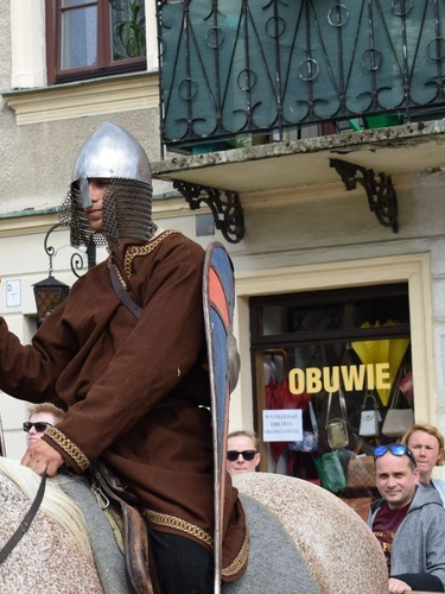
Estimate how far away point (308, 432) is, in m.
12.766
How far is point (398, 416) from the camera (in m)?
12.320
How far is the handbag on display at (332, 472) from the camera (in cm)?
1253.1
